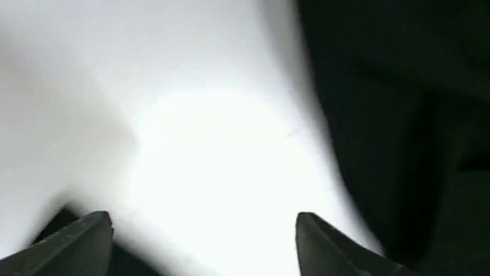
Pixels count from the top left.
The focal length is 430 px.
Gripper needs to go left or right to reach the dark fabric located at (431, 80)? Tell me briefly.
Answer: My answer: right.
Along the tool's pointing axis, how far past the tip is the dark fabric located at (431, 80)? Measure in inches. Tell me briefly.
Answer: Something like 6.2in.
